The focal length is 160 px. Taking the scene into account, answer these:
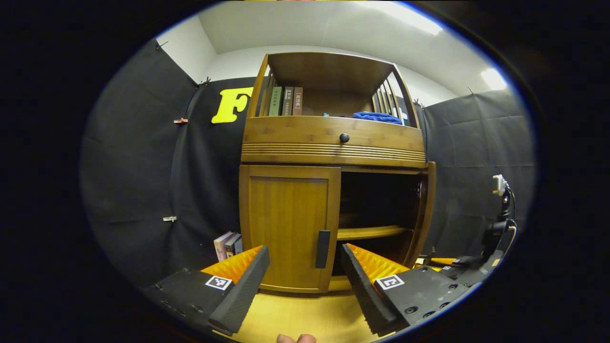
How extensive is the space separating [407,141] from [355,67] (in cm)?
49.9

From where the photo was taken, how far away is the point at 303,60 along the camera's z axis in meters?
0.52

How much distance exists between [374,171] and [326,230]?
226 millimetres

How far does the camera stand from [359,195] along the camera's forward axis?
2.409ft

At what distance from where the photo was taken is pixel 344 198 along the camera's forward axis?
738 mm

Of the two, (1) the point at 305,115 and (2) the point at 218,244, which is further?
(1) the point at 305,115

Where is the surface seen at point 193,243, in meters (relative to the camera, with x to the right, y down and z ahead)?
(-0.797, 0.567, 0.781)

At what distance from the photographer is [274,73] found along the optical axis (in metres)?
0.62

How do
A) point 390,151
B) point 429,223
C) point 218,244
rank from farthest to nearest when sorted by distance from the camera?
point 218,244
point 390,151
point 429,223

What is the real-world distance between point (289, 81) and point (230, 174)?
706 millimetres

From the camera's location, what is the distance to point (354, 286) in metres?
0.08

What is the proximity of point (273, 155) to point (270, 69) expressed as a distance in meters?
0.55

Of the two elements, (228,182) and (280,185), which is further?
(228,182)

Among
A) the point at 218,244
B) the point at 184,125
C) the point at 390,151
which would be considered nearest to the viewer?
the point at 390,151

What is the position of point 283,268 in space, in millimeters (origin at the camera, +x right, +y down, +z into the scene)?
(-65, 349, 404)

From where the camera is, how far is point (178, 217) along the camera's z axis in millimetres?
731

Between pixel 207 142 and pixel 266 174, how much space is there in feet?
2.30

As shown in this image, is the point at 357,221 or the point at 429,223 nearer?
the point at 429,223

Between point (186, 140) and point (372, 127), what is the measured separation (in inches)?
42.16

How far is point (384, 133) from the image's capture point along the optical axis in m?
0.39

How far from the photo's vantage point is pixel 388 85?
0.56 meters

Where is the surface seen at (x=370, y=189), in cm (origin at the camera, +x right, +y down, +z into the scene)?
(34.4, 8.8, 72.9)

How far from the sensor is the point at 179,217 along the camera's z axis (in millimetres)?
738
